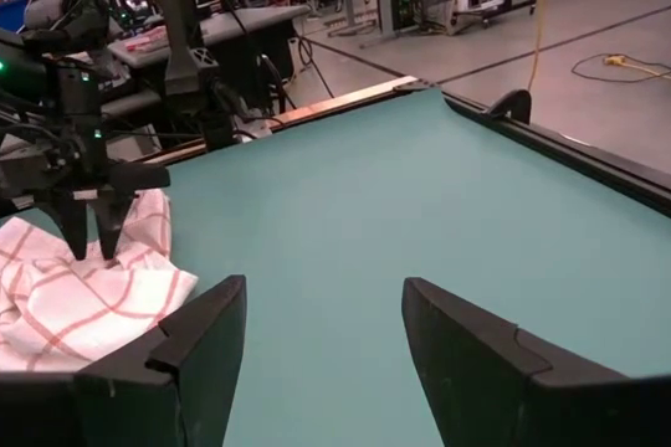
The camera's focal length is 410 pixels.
the cloth seen at 31,311 L-R distance from jaws ... left: 0.239 meters
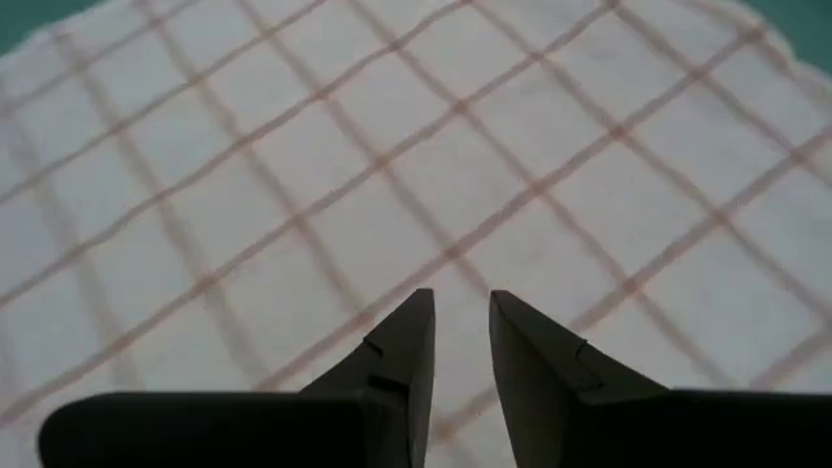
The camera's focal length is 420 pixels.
the cloth seen at 284,160 L-R distance from jaws ... left: 0.096 meters
